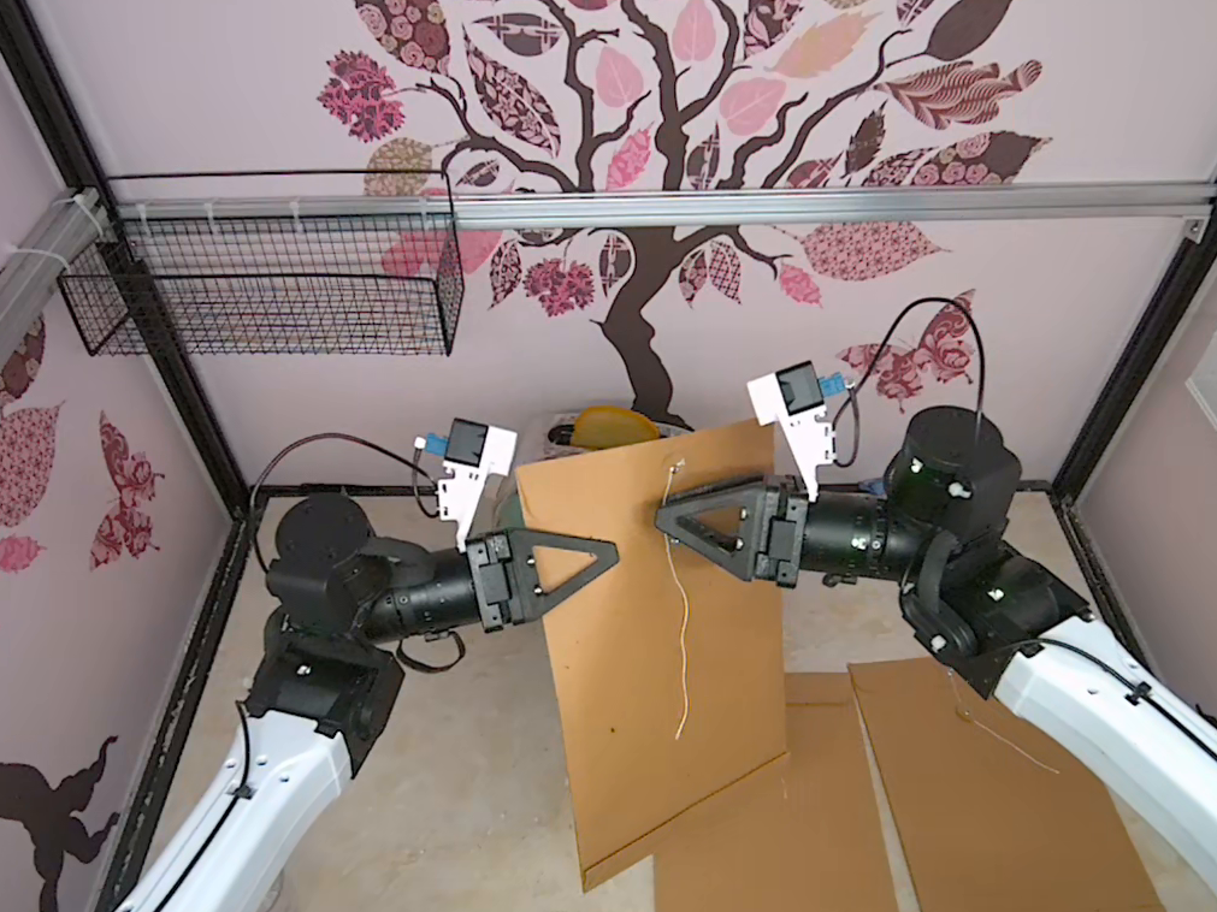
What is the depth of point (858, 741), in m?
0.983
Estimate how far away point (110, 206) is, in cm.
90.7
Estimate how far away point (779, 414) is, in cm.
58.3
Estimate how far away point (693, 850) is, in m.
0.907
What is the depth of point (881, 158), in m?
0.922
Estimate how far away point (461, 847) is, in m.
0.912
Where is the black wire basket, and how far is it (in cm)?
(224, 290), 122.4 cm
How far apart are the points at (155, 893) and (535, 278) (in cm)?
79.1
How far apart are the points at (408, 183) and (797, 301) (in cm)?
47.1
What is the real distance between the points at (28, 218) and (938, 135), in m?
0.916
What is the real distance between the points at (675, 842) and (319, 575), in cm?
53.8
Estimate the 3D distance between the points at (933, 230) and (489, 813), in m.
0.821
